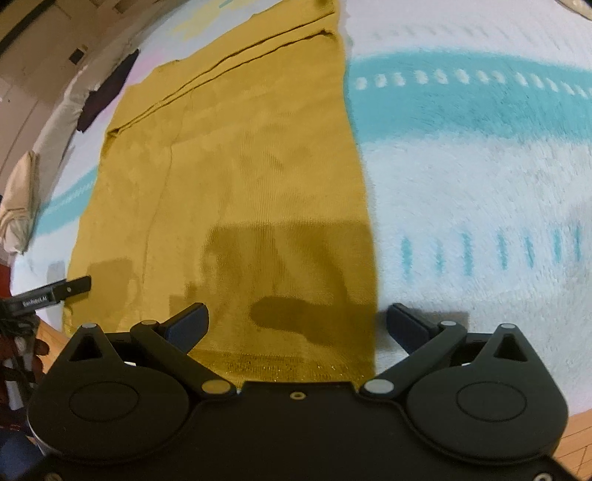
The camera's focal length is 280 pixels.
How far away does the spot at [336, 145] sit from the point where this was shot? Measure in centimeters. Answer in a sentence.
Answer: From the lens, the spot at [336, 145] is about 17.4 centimeters away.
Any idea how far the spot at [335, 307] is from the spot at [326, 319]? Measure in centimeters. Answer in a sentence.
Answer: A string stretched from the spot at [335, 307] to the spot at [326, 319] would measure 0.8 centimeters.
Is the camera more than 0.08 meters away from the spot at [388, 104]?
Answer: Yes.
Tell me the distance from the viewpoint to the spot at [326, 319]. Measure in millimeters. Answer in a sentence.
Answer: From where the picture was taken, the spot at [326, 319] is about 142 millimeters away.
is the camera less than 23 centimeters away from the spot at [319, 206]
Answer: Yes.
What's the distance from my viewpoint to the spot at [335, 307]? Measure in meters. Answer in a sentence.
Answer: The spot at [335, 307] has a depth from the camera of 0.143 meters.
